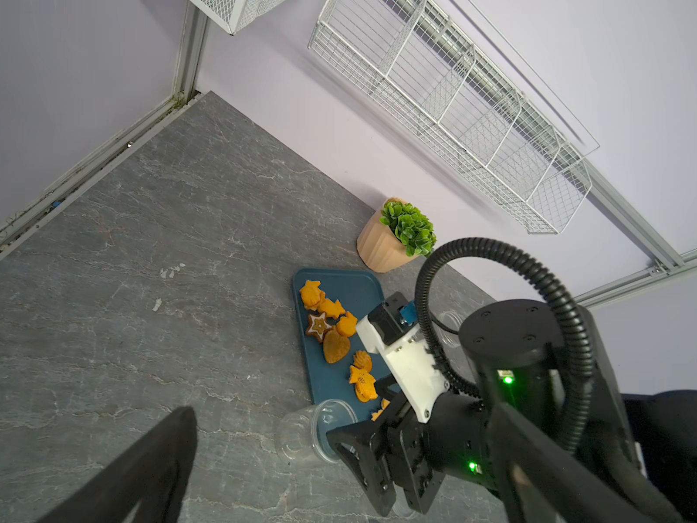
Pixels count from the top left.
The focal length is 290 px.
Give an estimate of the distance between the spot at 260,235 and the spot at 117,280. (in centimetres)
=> 23.4 cm
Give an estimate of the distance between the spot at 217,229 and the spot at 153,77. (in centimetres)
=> 29.8 cm
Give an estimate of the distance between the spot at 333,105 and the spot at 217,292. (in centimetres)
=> 44.9 cm
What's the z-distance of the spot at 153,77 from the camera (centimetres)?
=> 52.4 cm
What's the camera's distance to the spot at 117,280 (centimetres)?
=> 38.2 cm
